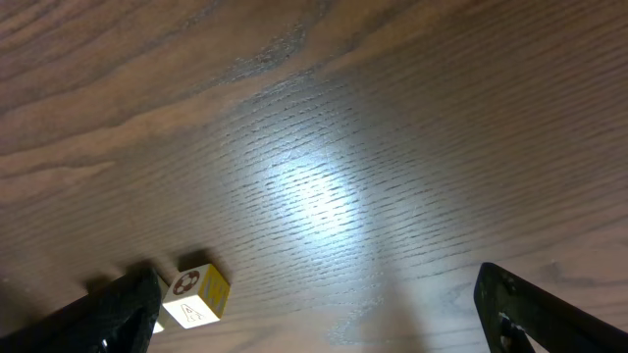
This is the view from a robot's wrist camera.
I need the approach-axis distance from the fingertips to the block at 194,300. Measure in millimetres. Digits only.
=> 87
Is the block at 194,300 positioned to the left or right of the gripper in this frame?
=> left
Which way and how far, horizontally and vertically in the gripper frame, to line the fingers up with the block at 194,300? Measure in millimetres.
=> left: 79 and down: 95
